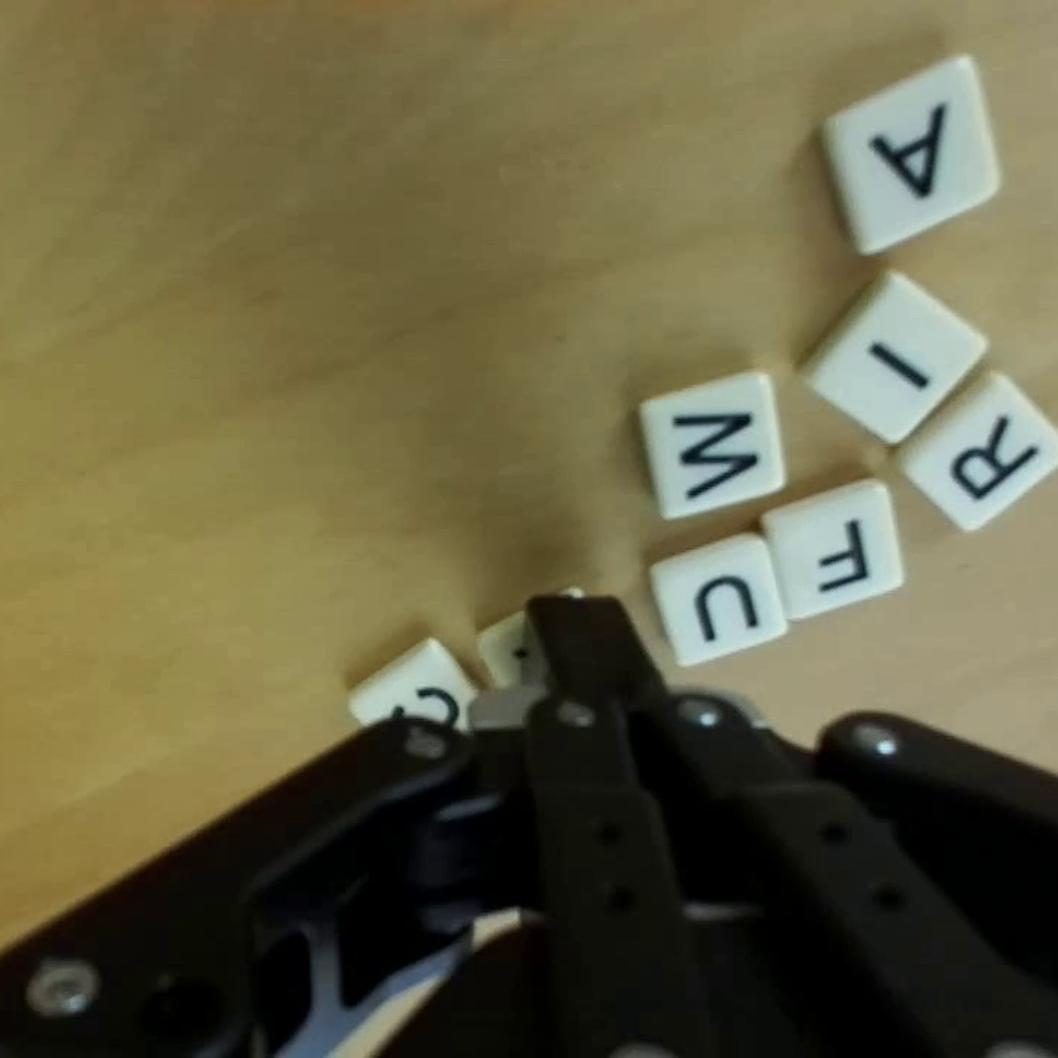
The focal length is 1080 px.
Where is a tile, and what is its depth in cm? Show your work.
Location: (905, 141)
Endpoints: (885, 88), (945, 220)
Size in the image = sqrt((945 - 885)^2 + (220 - 88)^2) = 145 px
Actual size: about 1.9 cm
Depth = focal length * actual size / size in the image = 1080 * 1.9 / 145 = 14.2 cm
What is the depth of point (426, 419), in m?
0.157
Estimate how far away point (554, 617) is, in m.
0.158
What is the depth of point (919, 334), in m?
0.149
